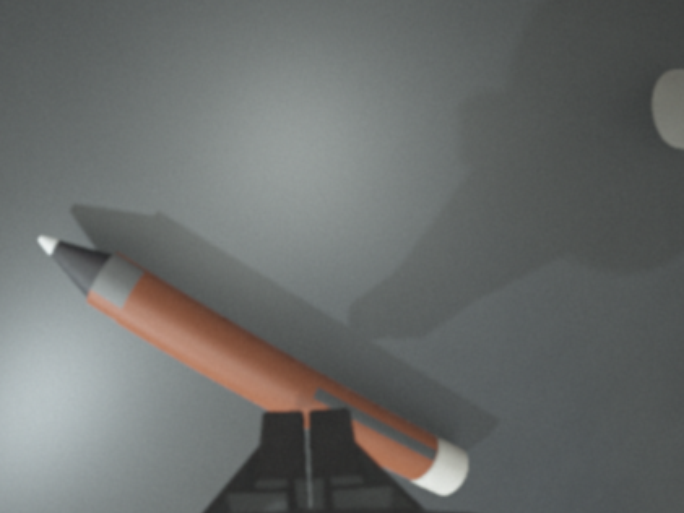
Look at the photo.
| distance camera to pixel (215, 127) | 4.5 inches |
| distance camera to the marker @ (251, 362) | 4.6 inches |
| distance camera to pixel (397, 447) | 5.0 inches |
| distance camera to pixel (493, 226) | 5.0 inches |
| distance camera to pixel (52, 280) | 4.7 inches |
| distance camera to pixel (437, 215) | 4.9 inches |
